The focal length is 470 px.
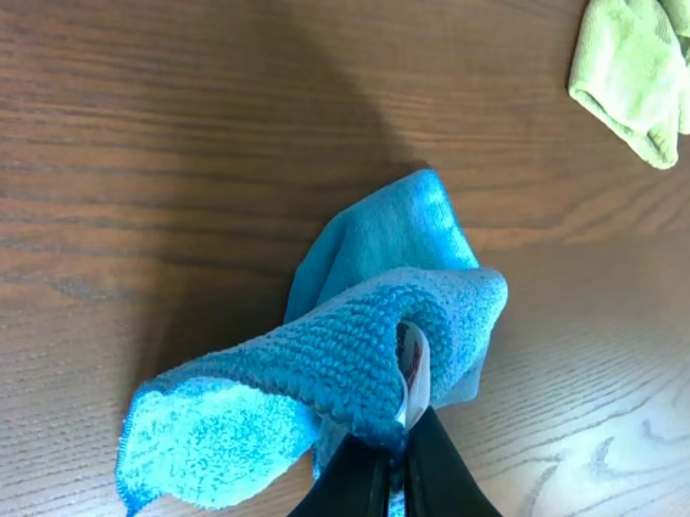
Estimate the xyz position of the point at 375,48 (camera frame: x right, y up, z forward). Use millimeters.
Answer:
(21, 136, 300)

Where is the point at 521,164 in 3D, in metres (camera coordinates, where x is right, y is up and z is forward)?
(0.138, 0.074, 0.352)

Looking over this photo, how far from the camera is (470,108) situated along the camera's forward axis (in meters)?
0.332

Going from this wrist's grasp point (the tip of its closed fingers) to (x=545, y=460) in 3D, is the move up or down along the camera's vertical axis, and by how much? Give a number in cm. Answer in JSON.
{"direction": "down", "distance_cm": 12.9}

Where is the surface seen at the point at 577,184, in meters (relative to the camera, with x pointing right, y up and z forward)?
(0.199, 0.064, 0.380)

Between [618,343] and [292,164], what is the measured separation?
33.4cm

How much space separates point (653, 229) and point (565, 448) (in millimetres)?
229

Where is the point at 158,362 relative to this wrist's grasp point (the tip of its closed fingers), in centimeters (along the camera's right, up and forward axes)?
(-10.2, -1.8, 15.0)

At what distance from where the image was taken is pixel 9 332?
0.219 metres

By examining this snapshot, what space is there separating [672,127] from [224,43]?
0.390m

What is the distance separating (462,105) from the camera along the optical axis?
1.079 feet

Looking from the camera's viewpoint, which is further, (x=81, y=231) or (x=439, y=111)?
(x=439, y=111)

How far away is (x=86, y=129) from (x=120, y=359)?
0.111 metres

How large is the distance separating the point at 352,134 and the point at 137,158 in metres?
0.122

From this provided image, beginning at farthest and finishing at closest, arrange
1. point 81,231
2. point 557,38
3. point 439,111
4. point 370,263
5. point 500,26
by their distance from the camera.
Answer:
point 557,38, point 500,26, point 439,111, point 370,263, point 81,231

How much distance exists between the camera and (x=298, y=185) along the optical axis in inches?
10.88

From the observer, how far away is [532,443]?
13.91 inches

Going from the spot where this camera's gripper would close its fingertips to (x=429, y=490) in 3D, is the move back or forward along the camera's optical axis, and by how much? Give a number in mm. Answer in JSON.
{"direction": "back", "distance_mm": 36}

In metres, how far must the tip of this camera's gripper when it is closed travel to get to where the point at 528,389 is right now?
0.298

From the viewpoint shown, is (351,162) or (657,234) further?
(657,234)

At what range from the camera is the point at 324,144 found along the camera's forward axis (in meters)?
0.284

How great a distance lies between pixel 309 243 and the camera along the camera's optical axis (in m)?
0.279

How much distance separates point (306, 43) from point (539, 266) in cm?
23.6

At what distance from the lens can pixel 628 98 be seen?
0.380 m

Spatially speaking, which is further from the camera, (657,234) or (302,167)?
(657,234)

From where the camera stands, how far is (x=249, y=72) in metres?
0.265

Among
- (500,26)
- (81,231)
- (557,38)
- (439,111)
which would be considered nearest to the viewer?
(81,231)
